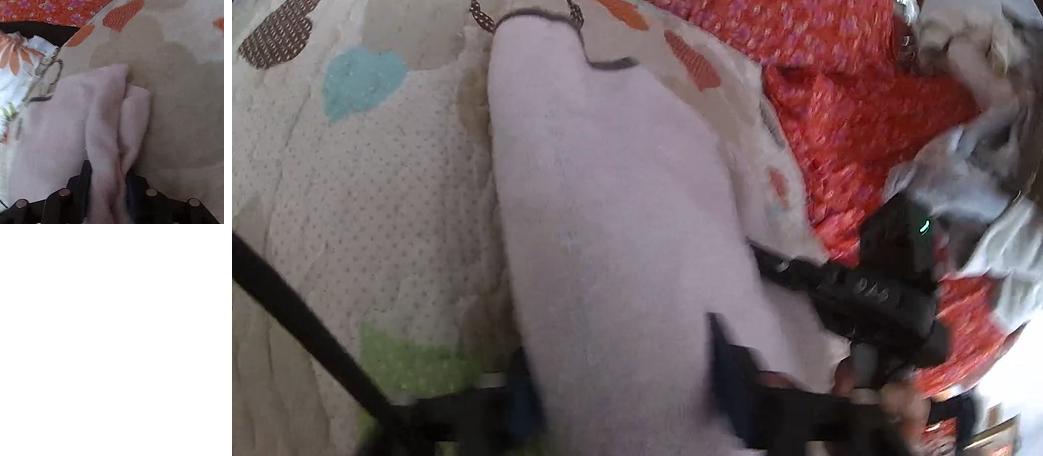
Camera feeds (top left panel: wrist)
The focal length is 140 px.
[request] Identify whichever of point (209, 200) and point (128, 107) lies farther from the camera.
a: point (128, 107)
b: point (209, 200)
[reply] a: point (128, 107)
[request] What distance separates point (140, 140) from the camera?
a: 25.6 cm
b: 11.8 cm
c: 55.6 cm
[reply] b: 11.8 cm
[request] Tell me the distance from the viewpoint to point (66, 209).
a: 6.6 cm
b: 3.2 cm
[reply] a: 6.6 cm
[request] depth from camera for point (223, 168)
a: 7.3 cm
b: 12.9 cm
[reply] a: 7.3 cm
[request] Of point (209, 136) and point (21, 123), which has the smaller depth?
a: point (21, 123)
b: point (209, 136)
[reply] b: point (209, 136)
